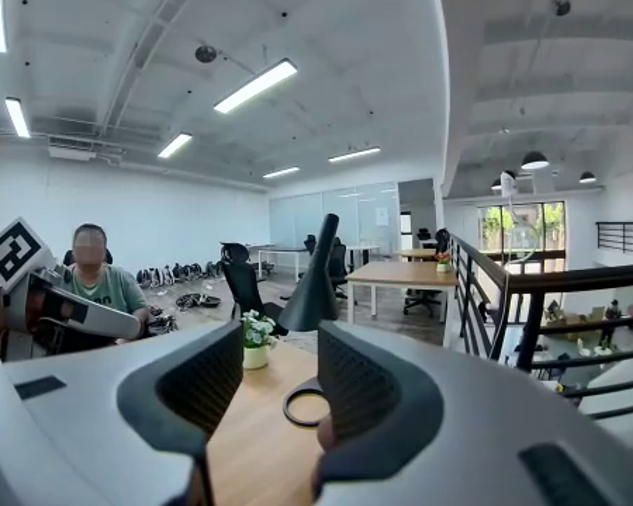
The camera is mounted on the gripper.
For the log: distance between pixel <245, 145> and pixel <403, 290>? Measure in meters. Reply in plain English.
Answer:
The actual distance between pixel <245, 145> and pixel <403, 290> is close to 5.119 meters.
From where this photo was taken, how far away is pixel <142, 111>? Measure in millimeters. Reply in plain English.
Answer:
From the viewpoint of this photo, pixel <142, 111> is 2516 millimeters away.
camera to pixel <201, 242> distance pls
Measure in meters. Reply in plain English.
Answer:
Pixel <201, 242> sits 5.084 meters from the camera.
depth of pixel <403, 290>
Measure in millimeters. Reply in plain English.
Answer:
The distance between the lens and pixel <403, 290> is 3965 millimeters.
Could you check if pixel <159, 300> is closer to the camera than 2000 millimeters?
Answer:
No.
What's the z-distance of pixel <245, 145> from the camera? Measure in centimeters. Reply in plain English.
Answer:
The distance from the camera to pixel <245, 145> is 497.2 centimeters.
